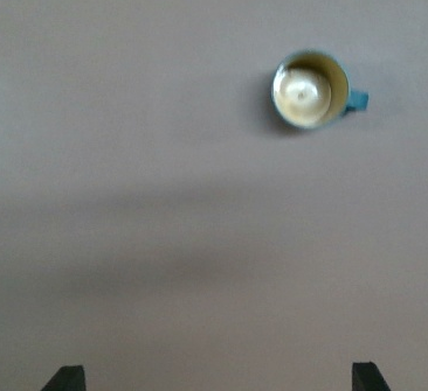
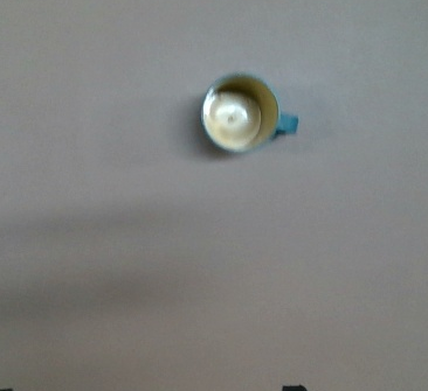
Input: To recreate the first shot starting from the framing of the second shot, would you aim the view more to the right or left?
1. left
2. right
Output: 1. left
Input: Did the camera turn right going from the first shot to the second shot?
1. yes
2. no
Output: 1. yes
